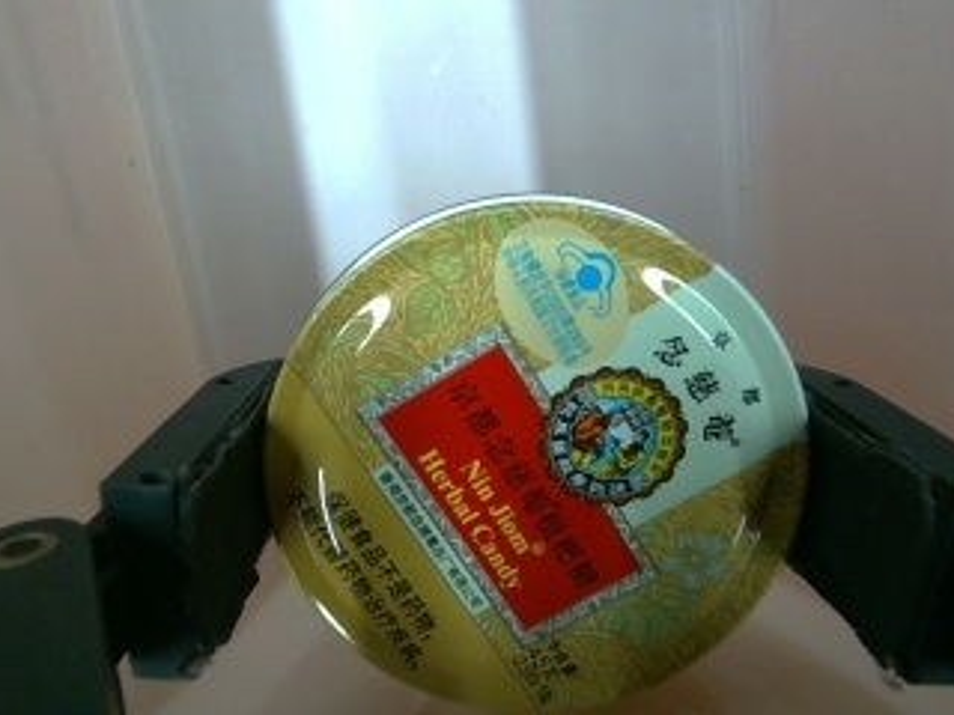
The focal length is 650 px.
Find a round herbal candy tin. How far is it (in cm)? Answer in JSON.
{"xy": [538, 418], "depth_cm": 6.7}
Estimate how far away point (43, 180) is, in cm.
15.9
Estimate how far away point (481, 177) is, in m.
0.160
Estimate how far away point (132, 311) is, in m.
0.167
